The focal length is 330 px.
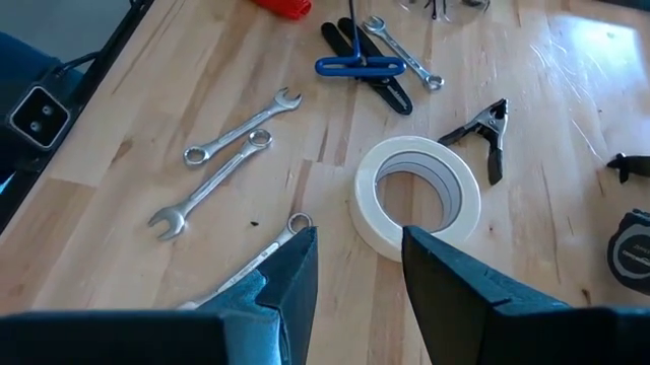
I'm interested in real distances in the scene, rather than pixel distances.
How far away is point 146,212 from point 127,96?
138mm

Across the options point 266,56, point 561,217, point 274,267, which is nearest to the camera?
point 274,267

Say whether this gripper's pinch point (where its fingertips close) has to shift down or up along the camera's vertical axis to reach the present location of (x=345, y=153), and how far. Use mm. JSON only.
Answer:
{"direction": "up", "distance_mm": 51}

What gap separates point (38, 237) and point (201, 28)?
282mm

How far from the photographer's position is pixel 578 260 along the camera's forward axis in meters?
0.32

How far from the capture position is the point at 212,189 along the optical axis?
31.0 centimetres

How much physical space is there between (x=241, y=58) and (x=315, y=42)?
95 mm

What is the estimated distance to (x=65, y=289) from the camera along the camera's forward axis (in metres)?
0.26

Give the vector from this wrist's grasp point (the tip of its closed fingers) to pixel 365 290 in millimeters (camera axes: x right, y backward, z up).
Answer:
(19, -177, -74)

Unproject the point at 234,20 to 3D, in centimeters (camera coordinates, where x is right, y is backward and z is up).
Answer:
(-12.3, -41.2, 20.7)

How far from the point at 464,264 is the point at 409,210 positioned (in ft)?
0.83

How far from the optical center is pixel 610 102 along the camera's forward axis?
1.389 feet

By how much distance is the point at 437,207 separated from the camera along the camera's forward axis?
32.9 cm

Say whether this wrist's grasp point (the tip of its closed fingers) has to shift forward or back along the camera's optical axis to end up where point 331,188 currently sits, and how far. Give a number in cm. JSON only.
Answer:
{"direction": "forward", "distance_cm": 21.6}

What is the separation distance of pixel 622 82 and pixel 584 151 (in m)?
0.15

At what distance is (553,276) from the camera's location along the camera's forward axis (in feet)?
1.02

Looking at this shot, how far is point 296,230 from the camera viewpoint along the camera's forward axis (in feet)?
0.99

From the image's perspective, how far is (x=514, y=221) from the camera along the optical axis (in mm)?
331

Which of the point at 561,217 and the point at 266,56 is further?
the point at 266,56

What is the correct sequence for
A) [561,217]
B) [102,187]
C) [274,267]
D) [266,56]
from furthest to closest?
[266,56]
[561,217]
[102,187]
[274,267]

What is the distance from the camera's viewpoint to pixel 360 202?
0.28 m

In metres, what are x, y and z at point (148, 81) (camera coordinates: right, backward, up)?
(-0.199, -0.356, 0.113)

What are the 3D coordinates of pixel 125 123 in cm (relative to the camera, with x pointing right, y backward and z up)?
(-20.9, -33.0, 6.2)

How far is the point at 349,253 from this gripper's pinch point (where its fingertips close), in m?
0.20

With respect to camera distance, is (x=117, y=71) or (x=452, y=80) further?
(x=452, y=80)

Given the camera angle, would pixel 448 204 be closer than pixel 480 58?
Yes

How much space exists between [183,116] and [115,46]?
131 mm
